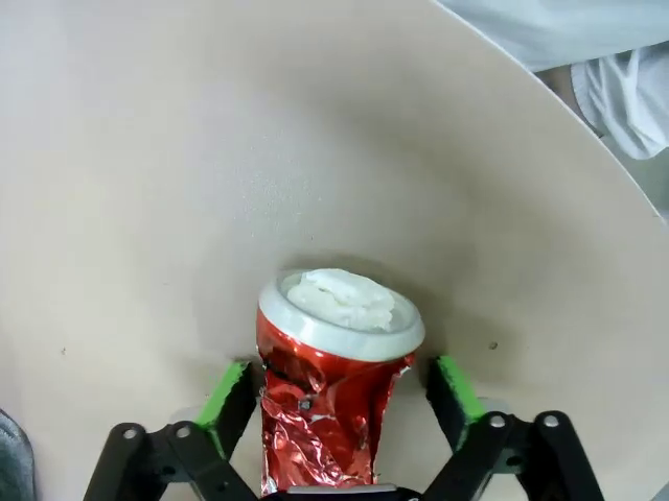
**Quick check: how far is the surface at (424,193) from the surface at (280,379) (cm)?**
7.8 cm

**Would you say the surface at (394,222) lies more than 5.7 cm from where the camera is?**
yes

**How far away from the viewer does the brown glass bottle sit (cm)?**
brown glass bottle not found

